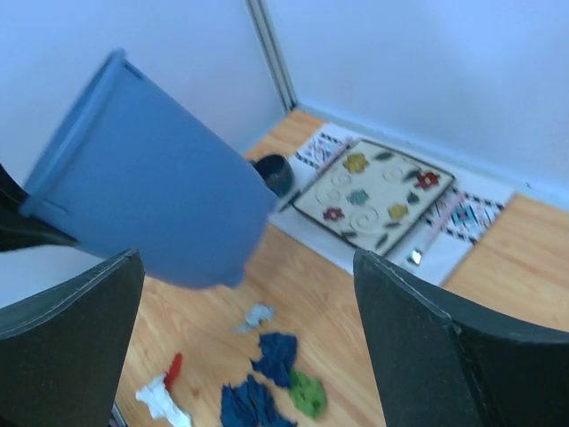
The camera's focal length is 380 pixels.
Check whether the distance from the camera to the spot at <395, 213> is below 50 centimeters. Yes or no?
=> no
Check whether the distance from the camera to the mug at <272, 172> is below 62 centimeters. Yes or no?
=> no
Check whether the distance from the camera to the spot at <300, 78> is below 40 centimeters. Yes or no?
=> no
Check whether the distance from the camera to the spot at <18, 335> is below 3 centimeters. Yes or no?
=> no
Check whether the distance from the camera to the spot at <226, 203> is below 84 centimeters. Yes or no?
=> yes
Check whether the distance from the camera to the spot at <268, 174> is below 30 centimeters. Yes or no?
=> no
